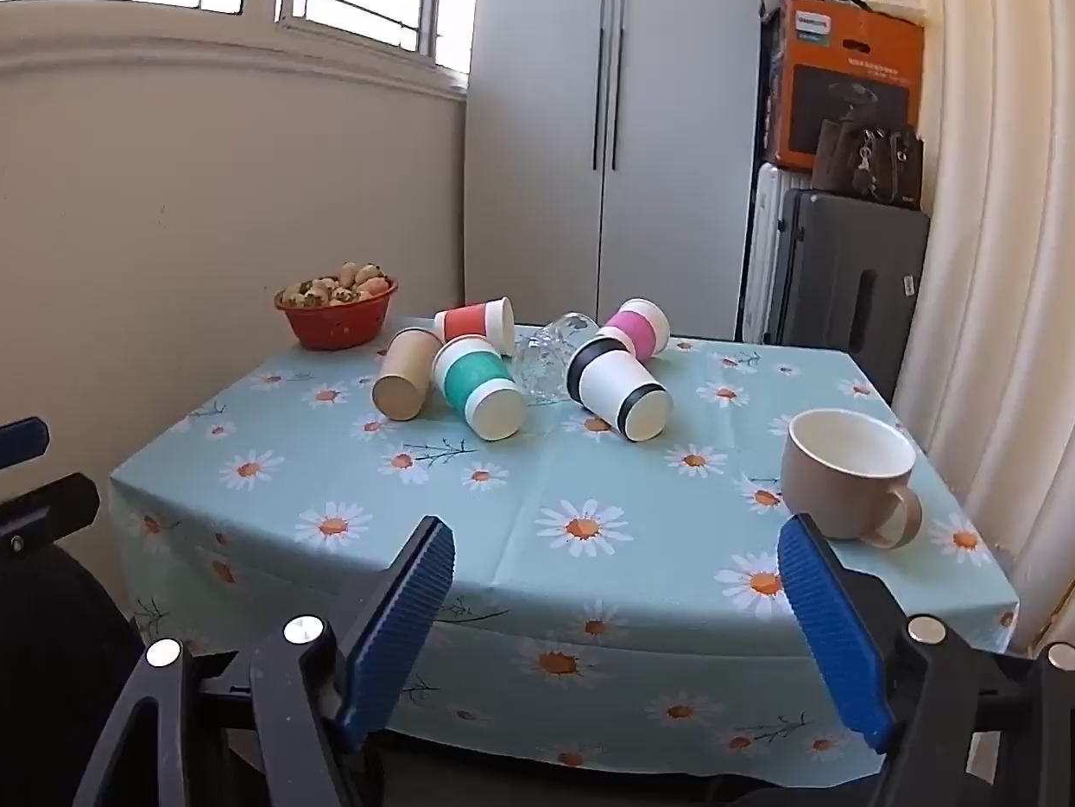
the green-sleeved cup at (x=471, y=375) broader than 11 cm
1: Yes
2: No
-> 2
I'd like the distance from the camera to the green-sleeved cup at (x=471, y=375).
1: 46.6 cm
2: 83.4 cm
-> 1
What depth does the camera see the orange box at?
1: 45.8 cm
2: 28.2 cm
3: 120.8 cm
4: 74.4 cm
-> 3
